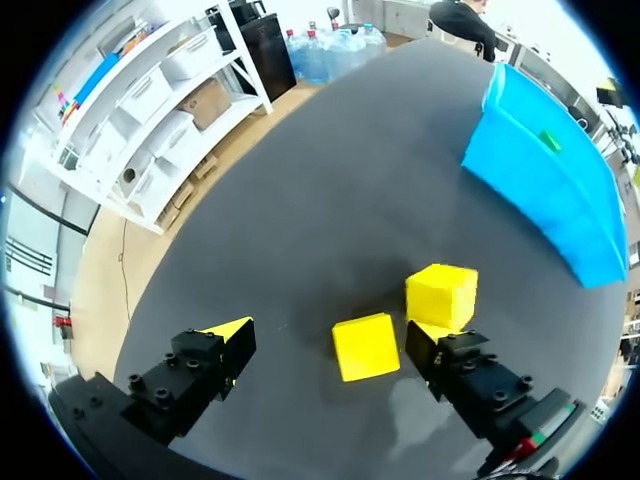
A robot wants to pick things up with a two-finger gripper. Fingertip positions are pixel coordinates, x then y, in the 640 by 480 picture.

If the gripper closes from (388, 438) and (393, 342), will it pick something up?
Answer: No

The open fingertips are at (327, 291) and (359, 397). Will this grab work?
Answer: Yes

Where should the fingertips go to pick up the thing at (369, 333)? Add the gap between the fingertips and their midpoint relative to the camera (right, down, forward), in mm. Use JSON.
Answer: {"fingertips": [[321, 350], [406, 331]], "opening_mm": 53, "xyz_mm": [21, 59, 117]}

